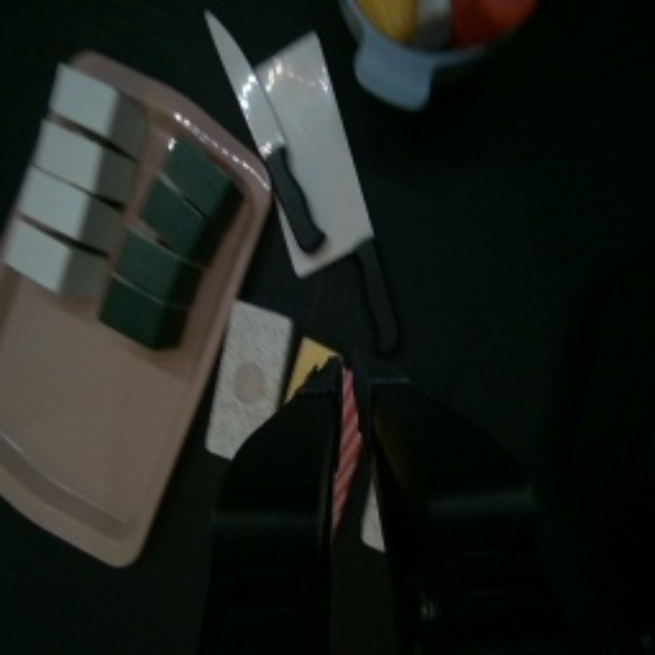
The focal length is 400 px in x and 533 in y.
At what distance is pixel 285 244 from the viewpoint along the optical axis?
0.267m

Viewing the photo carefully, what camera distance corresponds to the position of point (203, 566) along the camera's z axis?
271mm

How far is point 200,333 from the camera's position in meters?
0.271

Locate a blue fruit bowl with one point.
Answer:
[431, 37]

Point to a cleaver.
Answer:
(305, 134)

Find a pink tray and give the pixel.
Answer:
(106, 449)

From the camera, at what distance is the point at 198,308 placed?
0.891 feet

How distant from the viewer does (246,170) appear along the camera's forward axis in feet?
0.853

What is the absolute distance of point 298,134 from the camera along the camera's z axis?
0.867ft
